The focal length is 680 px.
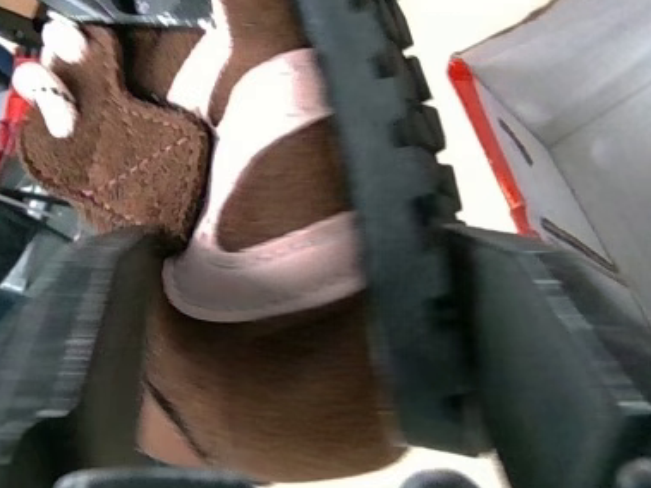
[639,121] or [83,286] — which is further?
[639,121]

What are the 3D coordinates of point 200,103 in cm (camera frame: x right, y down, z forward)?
(-2.1, -2.4, 11.3)

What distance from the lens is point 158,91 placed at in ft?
0.39

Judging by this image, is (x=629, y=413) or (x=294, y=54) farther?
(x=294, y=54)

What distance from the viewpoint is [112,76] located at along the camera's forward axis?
122 millimetres

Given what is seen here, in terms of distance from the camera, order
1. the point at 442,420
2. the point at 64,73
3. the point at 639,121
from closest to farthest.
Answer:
the point at 442,420 → the point at 64,73 → the point at 639,121

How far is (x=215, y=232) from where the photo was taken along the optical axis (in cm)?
10.7

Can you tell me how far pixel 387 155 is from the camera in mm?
94

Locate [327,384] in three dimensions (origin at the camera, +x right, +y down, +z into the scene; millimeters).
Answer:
(0, 21, 101)

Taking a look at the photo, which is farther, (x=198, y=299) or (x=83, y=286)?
(x=198, y=299)

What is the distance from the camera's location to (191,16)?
11.3 cm

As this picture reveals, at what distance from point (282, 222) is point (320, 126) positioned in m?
0.01

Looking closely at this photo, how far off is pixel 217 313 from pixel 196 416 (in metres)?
0.02

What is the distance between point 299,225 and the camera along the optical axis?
0.10m

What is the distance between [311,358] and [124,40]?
2.73 inches

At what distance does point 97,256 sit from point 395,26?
0.177ft

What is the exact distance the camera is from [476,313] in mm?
91

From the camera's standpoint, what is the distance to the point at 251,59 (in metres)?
0.10

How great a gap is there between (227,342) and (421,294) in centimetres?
3.2

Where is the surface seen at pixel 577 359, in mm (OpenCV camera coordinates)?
(25, 11, 70)

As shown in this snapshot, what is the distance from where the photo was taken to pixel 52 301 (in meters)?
0.07

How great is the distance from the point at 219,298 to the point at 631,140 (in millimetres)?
256

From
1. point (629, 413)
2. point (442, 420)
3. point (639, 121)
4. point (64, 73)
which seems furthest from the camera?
point (639, 121)
